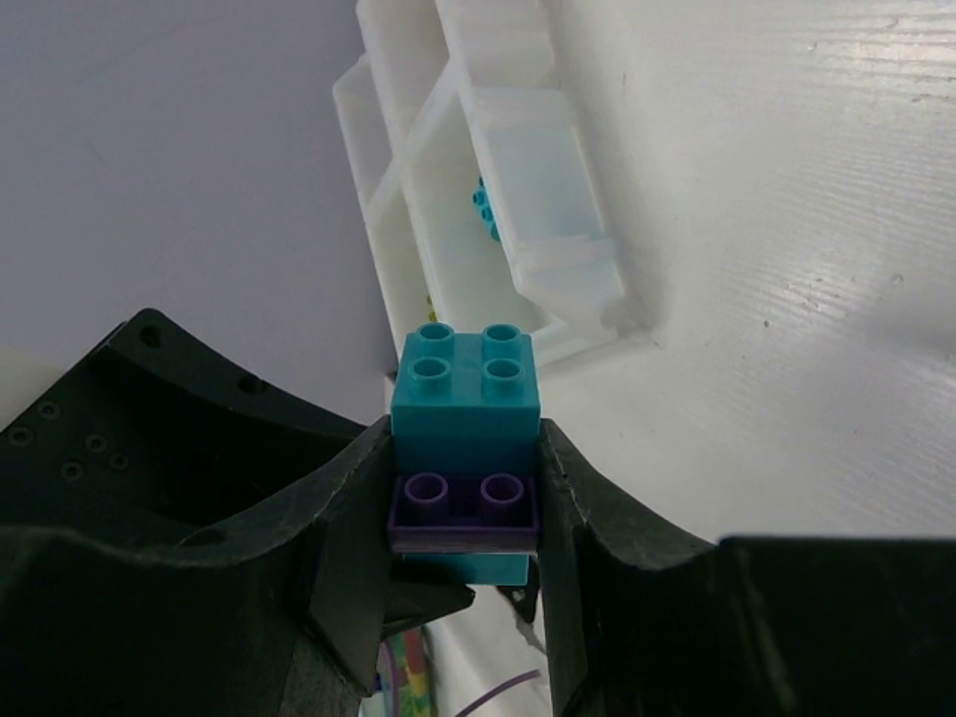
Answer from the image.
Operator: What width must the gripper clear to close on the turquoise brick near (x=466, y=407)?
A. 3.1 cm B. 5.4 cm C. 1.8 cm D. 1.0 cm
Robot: A. 3.1 cm
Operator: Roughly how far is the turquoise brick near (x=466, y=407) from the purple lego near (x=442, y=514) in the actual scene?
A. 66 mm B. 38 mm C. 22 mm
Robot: C. 22 mm
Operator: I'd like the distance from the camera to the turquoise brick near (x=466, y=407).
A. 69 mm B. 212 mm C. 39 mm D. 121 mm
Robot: D. 121 mm
